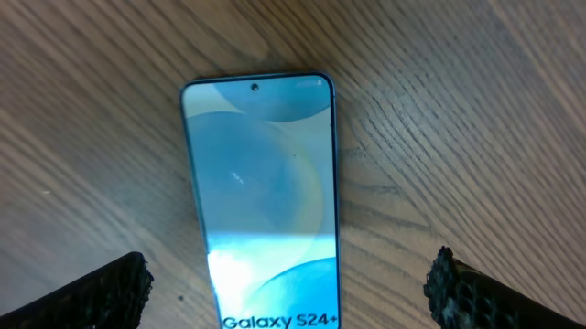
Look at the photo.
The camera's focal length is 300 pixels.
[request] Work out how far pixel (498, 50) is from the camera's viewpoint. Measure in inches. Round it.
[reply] 6 in
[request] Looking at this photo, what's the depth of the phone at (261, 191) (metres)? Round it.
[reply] 0.17 m
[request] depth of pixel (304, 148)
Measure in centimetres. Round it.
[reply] 16 cm
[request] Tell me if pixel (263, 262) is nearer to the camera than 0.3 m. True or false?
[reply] true
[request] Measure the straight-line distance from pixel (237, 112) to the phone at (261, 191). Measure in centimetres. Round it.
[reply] 4 cm
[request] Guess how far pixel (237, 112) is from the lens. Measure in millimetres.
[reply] 154 mm
